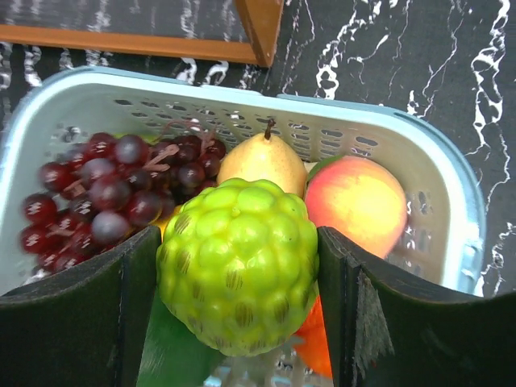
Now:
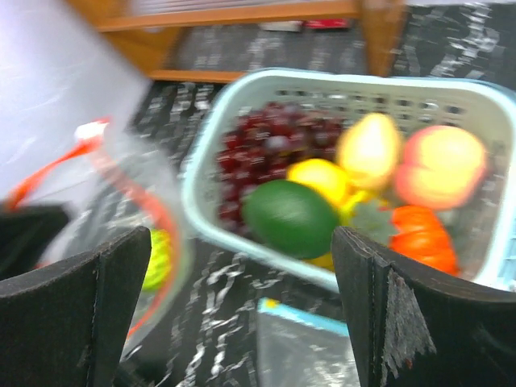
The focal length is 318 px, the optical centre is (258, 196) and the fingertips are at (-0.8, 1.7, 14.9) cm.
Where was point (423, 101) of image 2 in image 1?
[324, 128]
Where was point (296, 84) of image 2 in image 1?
[139, 94]
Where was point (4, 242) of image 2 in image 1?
out of view
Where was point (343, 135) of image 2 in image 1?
[225, 161]
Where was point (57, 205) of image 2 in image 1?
out of view
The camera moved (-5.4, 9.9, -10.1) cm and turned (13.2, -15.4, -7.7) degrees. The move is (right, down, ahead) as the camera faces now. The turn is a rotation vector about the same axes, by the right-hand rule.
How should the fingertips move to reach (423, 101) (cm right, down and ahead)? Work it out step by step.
In image 1: (324, 128)
Lens distortion: small
With the camera's turn undone = (324, 128) rotated by (-13.2, 15.4, 7.7) degrees = (423, 216)
Shift in y = 216 − 101 = 115 px
Pixels from centre = 216 − 196 = 20 px
Depth = (focal length × move down − pixels from centre × move ahead) / shift = (318 × 9.9 − 20 × (-10.1)) / 115 = (3148.2 − (-202)) / 115 = 3350.2 / 115 = 29.1 cm
Right of the camera ≈ 15.3 cm
Down from the camera ≈ -8.7 cm
Offset = (right, down, depth) − fingertips = (15.3, -8.7, 29.1) − (-0.8, 1.7, 14.9) = (16.1, -10.4, 14.2) cm
If I closed now, would that point be between the fingertips? no
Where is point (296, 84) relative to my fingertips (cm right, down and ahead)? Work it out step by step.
In image 1: (139, 94)
Lens distortion: small
With the camera's turn undone = (139, 94) rotated by (-13.2, 15.4, 7.7) degrees = (241, 166)
Shift in y = 166 − 84 = 82 px
Pixels from centre = 166 − 196 = -30 px
Depth = (focal length × move down − pixels from centre × move ahead) / shift = (318 × 9.9 − (-30) × (-10.1)) / 82 = (3148.2 − 303) / 82 = 2845.2 / 82 = 34.7 cm
Right of the camera = (x − centre x) × depth / focal length = (296 − 258) × 34.7 / 318 = 4.1 cm
Down from the camera = (y − centre y) × depth / focal length = (84 − 196) × 34.7 / 318 = -12.2 cm
Offset = (right, down, depth) − fingertips = (4.1, -12.2, 34.7) − (-0.8, 1.7, 14.9) = (4.9, -13.9, 19.8) cm
If I closed now, would that point be between the fingertips? no
